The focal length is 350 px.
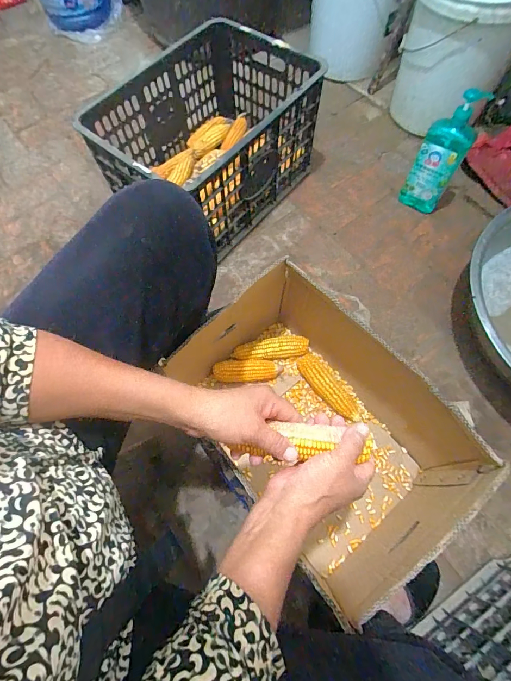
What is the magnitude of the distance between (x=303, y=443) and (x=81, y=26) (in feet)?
6.430

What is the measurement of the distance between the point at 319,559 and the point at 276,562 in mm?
438

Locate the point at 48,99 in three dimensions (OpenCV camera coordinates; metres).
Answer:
(-0.749, -0.873, 1.198)

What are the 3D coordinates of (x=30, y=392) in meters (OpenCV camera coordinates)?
(-0.193, 0.044, 0.291)

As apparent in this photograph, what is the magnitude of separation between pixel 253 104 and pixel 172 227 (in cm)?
88.0

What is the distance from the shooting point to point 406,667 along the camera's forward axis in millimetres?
335

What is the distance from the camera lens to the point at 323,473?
32.1cm

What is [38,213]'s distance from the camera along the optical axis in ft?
3.184

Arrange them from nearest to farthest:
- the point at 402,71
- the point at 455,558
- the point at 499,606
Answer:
1. the point at 499,606
2. the point at 455,558
3. the point at 402,71

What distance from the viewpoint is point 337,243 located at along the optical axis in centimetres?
93.7

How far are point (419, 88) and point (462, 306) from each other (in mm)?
691

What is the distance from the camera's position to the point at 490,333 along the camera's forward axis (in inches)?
30.51

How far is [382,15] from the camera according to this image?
3.716 feet

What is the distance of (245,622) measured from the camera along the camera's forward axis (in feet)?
0.825

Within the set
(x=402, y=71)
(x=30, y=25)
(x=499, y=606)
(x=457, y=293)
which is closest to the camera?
(x=499, y=606)

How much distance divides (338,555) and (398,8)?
1580 millimetres

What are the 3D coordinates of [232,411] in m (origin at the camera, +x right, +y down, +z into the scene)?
(-0.023, 0.068, 0.335)

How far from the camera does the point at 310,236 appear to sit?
0.944 m

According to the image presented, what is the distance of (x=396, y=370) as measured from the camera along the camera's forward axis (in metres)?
0.736

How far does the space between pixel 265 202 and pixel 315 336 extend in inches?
16.30

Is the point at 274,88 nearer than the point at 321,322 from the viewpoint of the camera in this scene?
No

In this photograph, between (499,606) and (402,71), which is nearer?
(499,606)

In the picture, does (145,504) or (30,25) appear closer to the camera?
(145,504)
